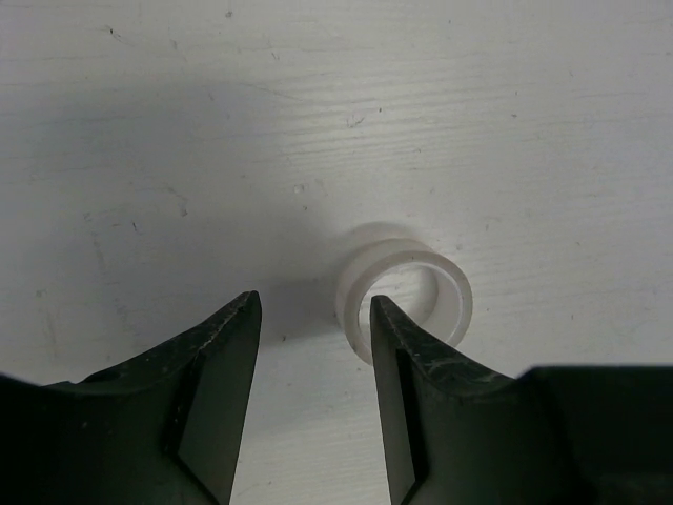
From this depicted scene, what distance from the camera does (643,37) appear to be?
16.1cm

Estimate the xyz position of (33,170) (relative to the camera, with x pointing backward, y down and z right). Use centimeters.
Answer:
(-13.5, -2.8, -9.8)

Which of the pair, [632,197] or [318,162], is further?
[632,197]

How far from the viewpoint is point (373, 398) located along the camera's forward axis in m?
0.184

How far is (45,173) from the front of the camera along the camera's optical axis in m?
0.136

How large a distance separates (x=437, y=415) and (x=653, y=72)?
188 millimetres

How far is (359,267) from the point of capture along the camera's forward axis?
164 millimetres

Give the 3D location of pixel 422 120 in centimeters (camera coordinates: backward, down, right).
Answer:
(-15.4, -5.1, 3.5)

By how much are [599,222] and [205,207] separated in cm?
16.7

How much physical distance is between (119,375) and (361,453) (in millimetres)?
145

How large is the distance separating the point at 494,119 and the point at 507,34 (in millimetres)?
30

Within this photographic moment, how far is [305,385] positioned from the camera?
17.6 cm

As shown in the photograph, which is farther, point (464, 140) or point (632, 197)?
point (632, 197)

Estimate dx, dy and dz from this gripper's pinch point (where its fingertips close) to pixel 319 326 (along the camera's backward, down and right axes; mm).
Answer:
(-20, 12, 1)

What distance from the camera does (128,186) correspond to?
5.60 inches

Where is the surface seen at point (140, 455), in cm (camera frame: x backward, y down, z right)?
(-6.2, 3.0, -2.8)

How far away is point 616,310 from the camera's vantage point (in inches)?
7.70

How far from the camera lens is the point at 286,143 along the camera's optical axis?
148mm

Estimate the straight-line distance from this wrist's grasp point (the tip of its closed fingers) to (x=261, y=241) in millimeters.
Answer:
31

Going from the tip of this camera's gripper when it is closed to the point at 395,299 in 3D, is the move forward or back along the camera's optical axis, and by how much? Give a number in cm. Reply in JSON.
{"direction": "forward", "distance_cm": 2.2}

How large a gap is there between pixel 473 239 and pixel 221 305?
0.106 metres

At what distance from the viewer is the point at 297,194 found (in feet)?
0.503

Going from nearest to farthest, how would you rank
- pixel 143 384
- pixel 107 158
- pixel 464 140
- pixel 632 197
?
pixel 143 384 → pixel 107 158 → pixel 464 140 → pixel 632 197

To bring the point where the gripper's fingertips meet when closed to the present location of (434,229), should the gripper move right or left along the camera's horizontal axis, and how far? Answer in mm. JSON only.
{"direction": "right", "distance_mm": 48}

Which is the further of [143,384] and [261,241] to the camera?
[261,241]

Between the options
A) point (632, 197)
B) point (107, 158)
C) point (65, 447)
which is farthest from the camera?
point (632, 197)

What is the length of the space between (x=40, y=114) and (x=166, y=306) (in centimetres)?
7.6
